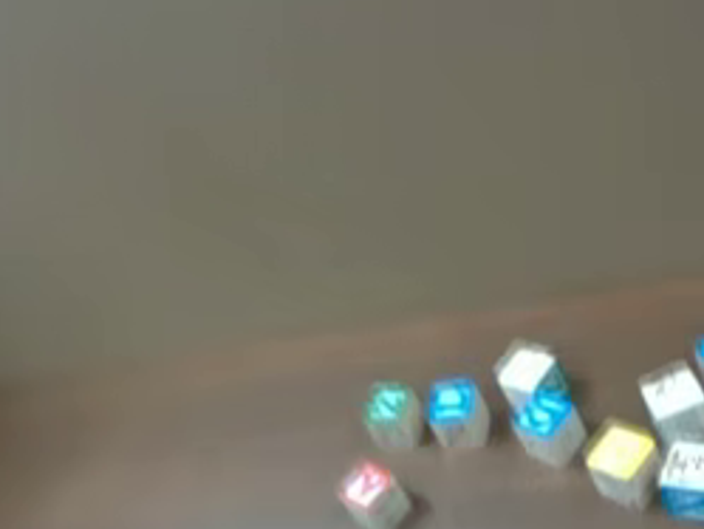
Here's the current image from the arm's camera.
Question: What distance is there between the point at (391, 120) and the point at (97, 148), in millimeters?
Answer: Estimated: 246 millimeters.

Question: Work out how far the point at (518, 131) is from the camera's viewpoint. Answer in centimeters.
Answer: Roughly 61.2 centimeters from the viewpoint.

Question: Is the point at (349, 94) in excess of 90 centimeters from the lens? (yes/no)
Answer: no

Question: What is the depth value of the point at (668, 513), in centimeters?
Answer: About 49.6 centimeters.

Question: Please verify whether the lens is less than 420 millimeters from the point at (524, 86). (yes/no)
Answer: no

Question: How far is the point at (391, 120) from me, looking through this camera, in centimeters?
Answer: The point at (391, 120) sits about 63.5 centimeters away.

